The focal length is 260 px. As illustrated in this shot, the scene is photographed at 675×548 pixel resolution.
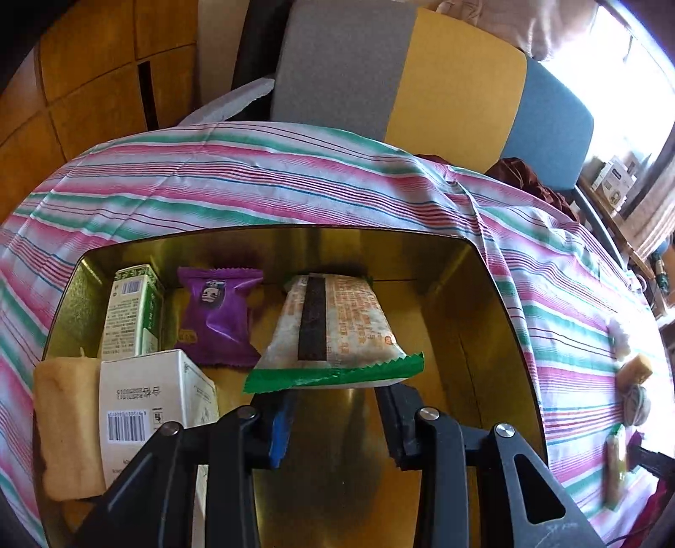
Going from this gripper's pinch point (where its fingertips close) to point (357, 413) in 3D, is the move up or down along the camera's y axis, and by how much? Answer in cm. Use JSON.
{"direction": "down", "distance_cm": 3.5}

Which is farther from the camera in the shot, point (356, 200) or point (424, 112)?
point (424, 112)

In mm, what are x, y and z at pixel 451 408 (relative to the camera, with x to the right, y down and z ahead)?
(77, 75, 147)

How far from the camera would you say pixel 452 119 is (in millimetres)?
594

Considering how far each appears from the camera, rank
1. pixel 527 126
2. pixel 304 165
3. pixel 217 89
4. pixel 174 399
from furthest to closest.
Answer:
pixel 217 89 > pixel 527 126 > pixel 304 165 > pixel 174 399

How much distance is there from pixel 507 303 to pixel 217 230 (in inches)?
8.96

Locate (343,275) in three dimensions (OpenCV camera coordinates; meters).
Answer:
(0.005, -0.013, 0.172)

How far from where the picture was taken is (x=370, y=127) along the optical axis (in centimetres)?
67.3

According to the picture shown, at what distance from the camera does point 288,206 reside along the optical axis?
0.743 feet

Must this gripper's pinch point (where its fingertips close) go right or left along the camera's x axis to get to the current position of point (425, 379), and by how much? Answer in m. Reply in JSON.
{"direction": "right", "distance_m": 0.059}

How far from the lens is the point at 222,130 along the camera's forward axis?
0.919 feet

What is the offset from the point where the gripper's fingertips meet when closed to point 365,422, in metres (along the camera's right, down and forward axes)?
(0.018, 0.040, 0.008)

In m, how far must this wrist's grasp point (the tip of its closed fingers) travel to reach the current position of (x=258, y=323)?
0.06

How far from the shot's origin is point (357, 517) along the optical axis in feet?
0.35

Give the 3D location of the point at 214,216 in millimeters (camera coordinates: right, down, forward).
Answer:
(-110, -72, 211)

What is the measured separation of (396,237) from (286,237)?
66 mm

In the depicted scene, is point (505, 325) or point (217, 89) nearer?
point (505, 325)

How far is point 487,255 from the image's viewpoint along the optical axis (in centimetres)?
20.9

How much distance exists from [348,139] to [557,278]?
327 mm

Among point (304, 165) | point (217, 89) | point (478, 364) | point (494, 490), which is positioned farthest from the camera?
point (217, 89)

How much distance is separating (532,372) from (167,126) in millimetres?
1240

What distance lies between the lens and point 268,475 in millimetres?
115

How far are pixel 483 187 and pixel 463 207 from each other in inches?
7.03

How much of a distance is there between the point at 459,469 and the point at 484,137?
2.916 feet

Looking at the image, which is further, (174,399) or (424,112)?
(424,112)

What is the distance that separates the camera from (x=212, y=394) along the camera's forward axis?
12.8 cm

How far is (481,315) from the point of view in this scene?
145 millimetres
